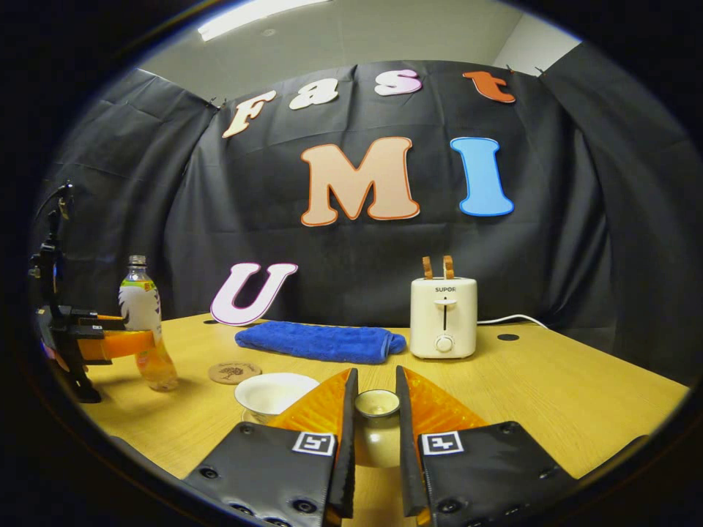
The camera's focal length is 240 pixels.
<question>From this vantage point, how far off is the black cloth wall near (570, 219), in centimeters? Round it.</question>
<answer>49 cm</answer>
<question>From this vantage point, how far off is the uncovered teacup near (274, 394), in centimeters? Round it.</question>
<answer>21 cm</answer>
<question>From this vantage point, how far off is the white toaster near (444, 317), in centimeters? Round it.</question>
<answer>40 cm</answer>
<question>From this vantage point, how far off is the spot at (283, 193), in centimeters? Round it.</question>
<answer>87 cm</answer>
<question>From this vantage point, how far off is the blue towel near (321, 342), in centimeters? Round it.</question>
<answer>49 cm</answer>
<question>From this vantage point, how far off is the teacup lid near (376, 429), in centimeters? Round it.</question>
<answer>8 cm</answer>
